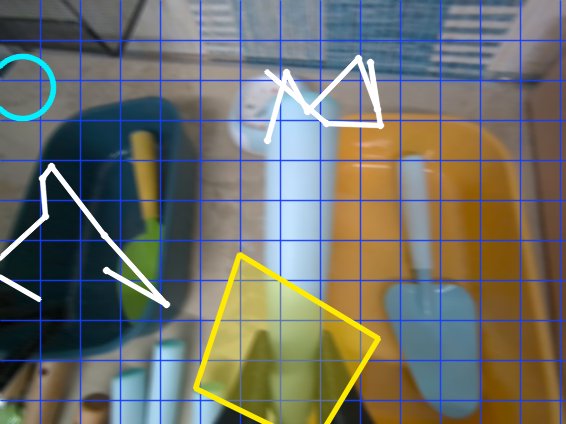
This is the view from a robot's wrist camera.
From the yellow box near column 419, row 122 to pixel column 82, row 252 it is 15 inches.
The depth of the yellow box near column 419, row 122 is 9 inches.
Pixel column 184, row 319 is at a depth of 10 inches.
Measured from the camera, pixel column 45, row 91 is 18 inches away.
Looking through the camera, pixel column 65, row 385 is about 10 inches away.
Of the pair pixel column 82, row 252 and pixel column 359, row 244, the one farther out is pixel column 82, row 252.
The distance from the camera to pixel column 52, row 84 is 18 inches.
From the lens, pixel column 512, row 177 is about 7 inches away.
